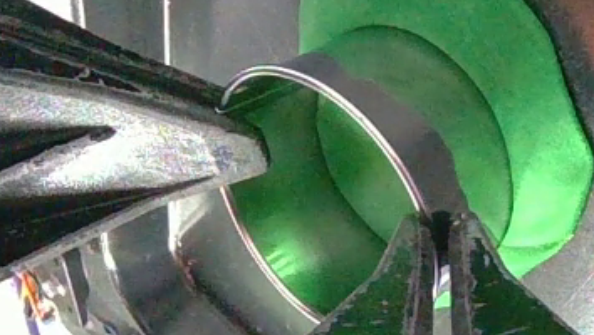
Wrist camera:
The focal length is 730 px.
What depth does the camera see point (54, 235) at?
7.2in.

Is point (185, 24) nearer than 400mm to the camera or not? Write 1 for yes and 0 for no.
1

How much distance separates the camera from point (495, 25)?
5.4in.

